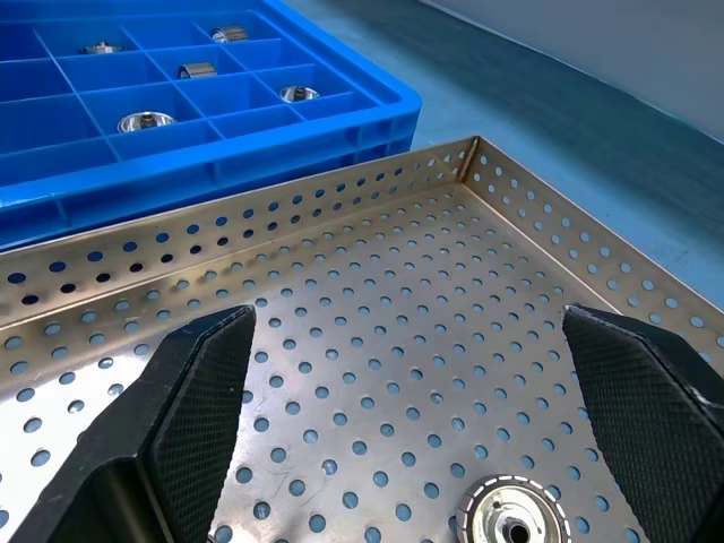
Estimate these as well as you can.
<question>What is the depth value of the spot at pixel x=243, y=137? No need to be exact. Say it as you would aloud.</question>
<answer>Two hundred thirty-four millimetres.</answer>
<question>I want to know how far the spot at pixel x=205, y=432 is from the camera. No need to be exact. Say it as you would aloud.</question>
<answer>Seventy-two millimetres.</answer>
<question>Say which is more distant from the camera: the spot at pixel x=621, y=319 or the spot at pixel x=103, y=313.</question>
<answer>The spot at pixel x=103, y=313.</answer>
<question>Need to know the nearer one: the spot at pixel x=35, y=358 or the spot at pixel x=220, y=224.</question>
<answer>The spot at pixel x=35, y=358.</answer>
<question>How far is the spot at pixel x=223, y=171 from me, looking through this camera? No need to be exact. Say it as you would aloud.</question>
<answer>Two hundred thirty millimetres.</answer>
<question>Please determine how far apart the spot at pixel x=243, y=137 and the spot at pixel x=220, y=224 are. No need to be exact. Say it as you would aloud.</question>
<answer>Forty-eight millimetres.</answer>
